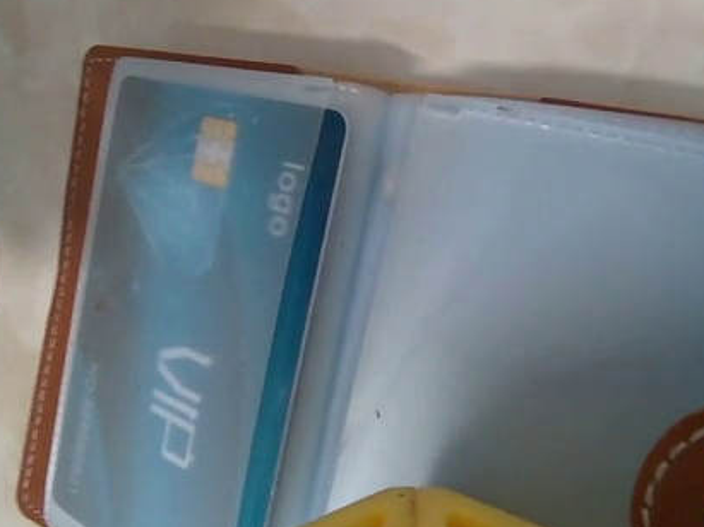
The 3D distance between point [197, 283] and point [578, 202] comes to 6.4cm.
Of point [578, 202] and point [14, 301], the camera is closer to point [578, 202].
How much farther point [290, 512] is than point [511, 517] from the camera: 2.9cm.
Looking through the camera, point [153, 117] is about 12.5cm away.
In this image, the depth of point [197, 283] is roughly 11.6cm.
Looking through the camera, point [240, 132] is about 11.2cm away.
